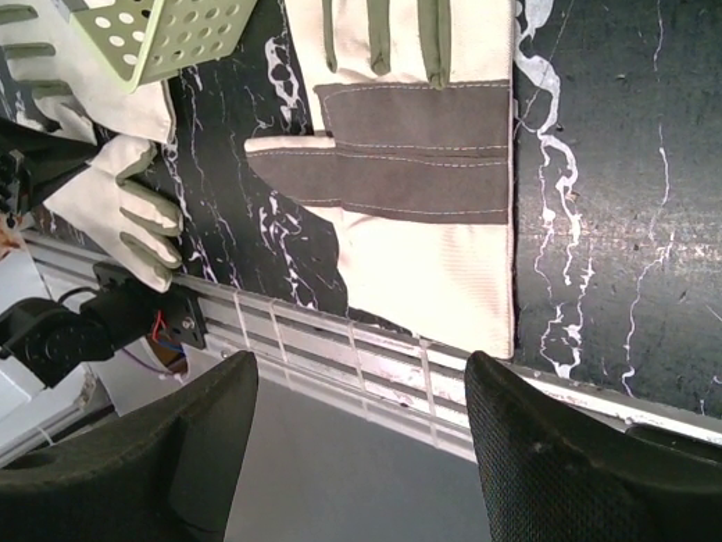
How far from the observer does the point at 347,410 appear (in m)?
0.471

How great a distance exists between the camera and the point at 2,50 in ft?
1.946

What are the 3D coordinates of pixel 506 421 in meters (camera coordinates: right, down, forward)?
(0.028, 0.029, 0.105)

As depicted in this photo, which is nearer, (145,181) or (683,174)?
(683,174)

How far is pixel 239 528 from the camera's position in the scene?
2.497 feet

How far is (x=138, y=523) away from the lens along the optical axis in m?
0.072

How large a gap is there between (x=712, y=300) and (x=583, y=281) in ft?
0.197

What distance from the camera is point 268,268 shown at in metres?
0.460

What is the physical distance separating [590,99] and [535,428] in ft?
0.669

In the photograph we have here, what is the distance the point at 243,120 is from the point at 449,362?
0.228 m

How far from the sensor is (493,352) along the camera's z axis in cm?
33.6

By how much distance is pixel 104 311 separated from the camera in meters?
0.567

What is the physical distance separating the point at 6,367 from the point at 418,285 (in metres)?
0.393

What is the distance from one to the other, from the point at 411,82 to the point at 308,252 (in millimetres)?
166

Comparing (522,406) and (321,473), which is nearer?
(522,406)

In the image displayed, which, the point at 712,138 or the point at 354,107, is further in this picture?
the point at 354,107

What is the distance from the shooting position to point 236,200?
0.447 metres

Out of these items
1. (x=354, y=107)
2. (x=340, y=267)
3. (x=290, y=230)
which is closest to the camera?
(x=354, y=107)

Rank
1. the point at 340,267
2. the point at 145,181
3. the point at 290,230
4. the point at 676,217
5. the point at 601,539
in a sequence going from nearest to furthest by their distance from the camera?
the point at 601,539
the point at 676,217
the point at 340,267
the point at 290,230
the point at 145,181

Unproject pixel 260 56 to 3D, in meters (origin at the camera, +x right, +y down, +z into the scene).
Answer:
(-0.066, -0.142, 0.364)

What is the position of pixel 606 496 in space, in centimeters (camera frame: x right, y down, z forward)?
(2.9, 2.6, 6.2)

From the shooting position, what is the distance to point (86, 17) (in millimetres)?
335

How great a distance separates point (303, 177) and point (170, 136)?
145 mm
